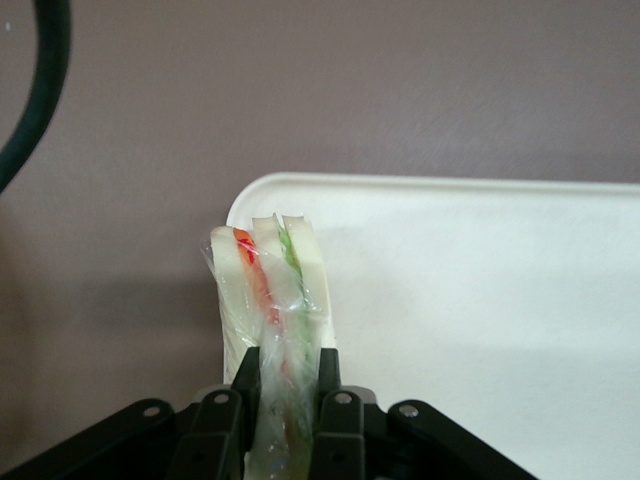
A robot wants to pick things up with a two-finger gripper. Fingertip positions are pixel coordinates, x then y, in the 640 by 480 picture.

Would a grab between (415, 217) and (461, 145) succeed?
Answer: No

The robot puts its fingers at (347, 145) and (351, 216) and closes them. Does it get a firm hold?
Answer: Yes

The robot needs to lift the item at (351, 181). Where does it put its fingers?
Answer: [[403, 203], [405, 160]]

